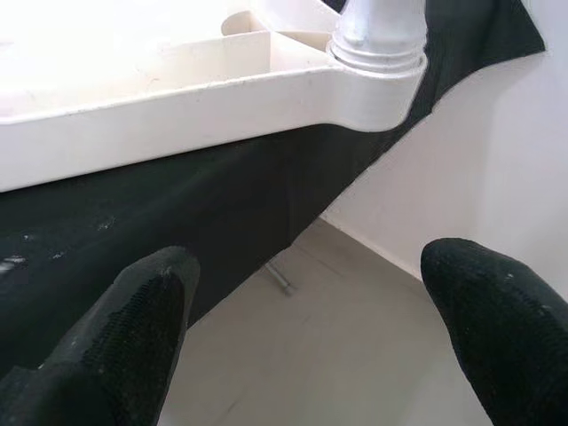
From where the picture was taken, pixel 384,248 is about 0.938 m away.
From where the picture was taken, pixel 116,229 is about 0.192 m away.
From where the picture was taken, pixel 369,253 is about 0.999 m away.
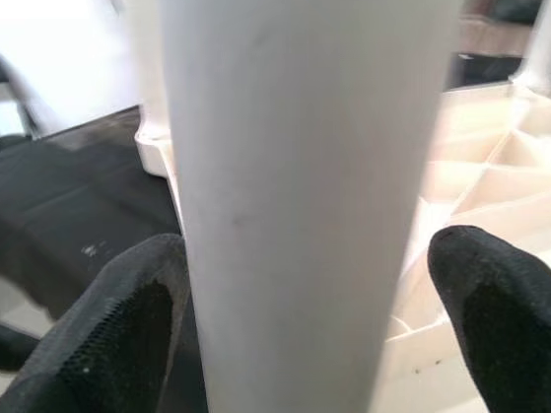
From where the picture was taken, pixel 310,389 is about 0.074 m away.
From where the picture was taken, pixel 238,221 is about 0.062 m away.
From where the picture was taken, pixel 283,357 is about 0.074 m away.
